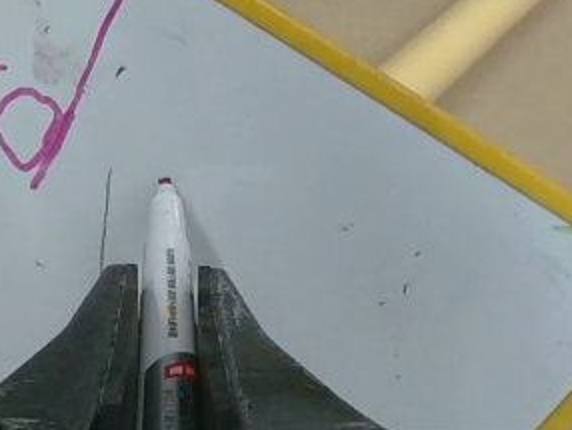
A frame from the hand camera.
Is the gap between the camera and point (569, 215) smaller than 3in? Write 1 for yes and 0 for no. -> 0
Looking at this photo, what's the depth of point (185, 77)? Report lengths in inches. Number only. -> 7.6
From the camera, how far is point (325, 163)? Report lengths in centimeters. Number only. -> 19.3
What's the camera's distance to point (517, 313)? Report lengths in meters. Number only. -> 0.192
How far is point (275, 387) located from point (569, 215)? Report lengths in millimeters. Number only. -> 118
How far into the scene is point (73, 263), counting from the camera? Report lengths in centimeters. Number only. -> 20.9
